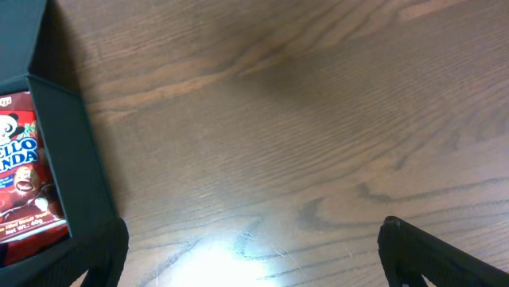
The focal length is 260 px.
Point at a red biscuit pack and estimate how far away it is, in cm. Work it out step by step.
Position in the image: (30, 210)
Endpoints: (33, 108), (33, 234)
Size in pixels = 234 - 108 = 126 px
Physical size ≈ 12.5 cm
Distance = focal length * physical size / size in pixels = 260 * 12.5 / 126 = 25.8 cm
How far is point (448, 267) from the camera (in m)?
0.07
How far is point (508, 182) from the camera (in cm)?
31.4
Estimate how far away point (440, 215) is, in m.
0.31
